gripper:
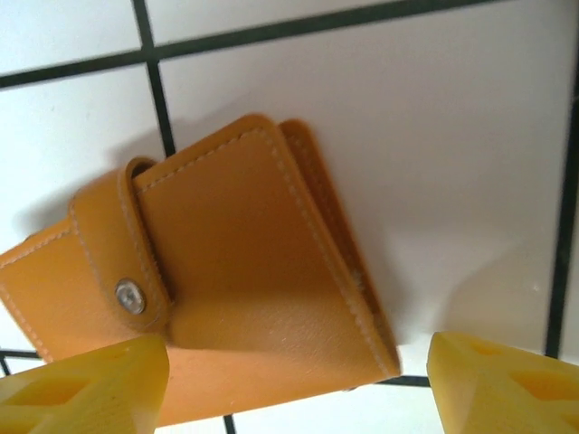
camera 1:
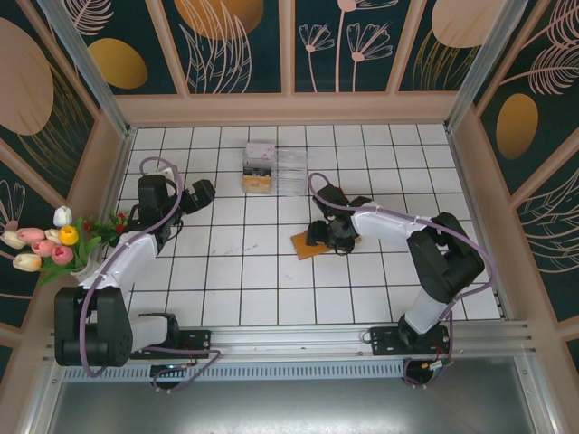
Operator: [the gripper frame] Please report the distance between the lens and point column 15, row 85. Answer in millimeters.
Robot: 106
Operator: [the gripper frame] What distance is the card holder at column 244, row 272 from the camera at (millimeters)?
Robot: 90
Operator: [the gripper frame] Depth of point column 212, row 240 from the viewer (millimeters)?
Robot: 89
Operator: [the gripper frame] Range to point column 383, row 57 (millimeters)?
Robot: 81
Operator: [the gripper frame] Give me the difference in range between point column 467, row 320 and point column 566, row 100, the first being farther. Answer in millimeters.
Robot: 21
